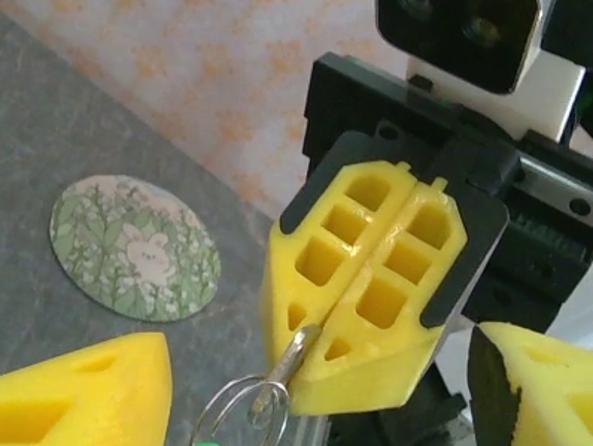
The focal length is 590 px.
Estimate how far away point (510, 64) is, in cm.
14.1
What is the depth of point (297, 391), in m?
0.132
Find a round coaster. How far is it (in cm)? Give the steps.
Pixel: (131, 243)
Endpoints: (53, 207), (216, 288)
Size in the image = sqrt((216 - 53)**2 + (288 - 207)**2) = 182 px
True size ~ 17.9 cm
Depth = focal length * true size / size in the image = 590 * 17.9 / 182 = 58.0 cm
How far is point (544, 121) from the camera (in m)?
0.173
